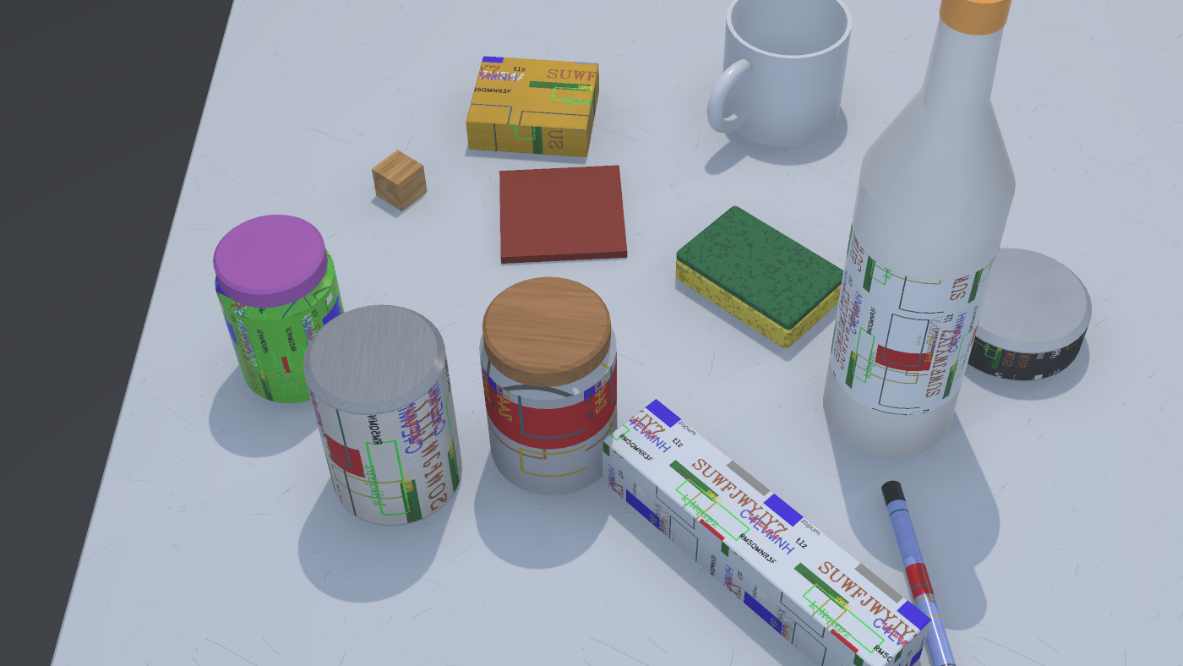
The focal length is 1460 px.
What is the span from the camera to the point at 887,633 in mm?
722

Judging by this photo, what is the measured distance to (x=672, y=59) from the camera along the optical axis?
1.08 meters

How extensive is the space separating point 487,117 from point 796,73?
0.694 feet

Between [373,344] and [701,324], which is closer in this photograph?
[373,344]

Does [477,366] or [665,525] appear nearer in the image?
[665,525]

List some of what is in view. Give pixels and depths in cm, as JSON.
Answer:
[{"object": "box", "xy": [533, 106], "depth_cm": 101.0}]

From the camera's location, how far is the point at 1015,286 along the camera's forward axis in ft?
2.89

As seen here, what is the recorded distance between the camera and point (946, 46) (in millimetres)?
655

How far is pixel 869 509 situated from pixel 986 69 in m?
0.27

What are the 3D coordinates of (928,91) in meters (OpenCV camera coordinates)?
(0.157, -0.112, 0.679)

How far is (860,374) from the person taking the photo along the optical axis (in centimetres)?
80.3

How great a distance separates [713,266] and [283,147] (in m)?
0.33

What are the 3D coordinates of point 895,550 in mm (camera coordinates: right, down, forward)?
(167, 120, 802)

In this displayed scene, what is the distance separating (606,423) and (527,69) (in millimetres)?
339

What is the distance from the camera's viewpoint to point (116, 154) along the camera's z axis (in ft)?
7.30

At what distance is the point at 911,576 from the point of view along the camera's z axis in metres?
0.78

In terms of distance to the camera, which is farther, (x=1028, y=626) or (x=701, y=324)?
(x=701, y=324)

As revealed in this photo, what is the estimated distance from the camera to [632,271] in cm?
94.3
